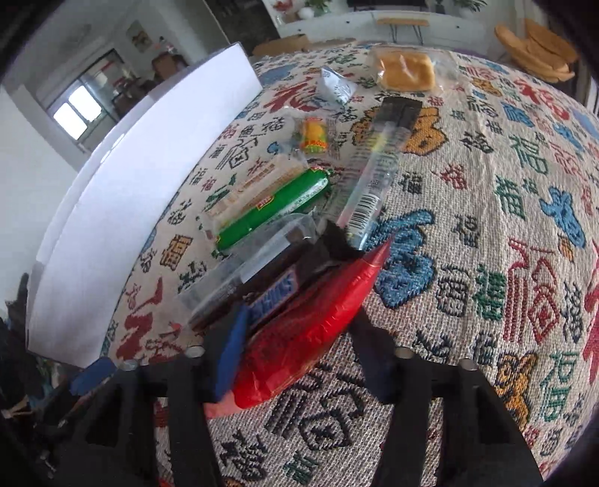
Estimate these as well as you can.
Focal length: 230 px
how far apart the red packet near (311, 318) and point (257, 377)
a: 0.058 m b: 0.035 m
b
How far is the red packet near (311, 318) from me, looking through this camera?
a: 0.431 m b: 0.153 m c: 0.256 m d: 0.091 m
d
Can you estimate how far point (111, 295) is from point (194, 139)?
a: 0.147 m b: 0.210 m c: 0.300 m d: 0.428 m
b
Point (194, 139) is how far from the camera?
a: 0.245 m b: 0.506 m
a
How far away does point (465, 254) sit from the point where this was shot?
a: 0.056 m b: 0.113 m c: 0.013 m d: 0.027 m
b
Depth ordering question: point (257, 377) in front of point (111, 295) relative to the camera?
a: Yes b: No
a
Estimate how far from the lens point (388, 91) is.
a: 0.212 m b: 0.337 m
a
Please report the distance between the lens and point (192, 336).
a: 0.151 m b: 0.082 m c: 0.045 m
a
